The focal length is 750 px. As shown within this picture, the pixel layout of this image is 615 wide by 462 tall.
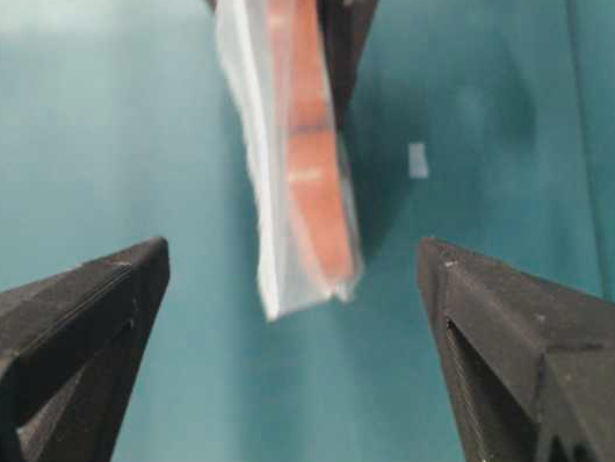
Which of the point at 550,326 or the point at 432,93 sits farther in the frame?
the point at 432,93

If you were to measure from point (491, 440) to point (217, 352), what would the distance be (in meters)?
0.282

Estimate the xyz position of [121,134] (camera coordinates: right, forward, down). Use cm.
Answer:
(-10.2, 41.1, -5.3)

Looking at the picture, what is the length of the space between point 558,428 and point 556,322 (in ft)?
0.057

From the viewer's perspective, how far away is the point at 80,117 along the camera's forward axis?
414mm

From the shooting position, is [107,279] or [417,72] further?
[417,72]

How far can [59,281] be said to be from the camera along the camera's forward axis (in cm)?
12.1

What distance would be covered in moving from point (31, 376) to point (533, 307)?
0.068 metres

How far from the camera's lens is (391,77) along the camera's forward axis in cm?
40.6

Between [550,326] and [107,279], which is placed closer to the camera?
[550,326]

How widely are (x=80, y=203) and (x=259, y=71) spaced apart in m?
0.214

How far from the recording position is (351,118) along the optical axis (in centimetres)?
40.4

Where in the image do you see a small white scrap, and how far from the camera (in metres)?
(418, 161), 0.398 metres

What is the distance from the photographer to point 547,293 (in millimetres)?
111

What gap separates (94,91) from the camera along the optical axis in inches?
16.39

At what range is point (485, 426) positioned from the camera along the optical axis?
12.0 centimetres

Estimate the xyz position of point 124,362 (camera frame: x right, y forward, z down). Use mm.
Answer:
(-32, 131, 23)

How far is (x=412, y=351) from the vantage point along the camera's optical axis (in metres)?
0.381
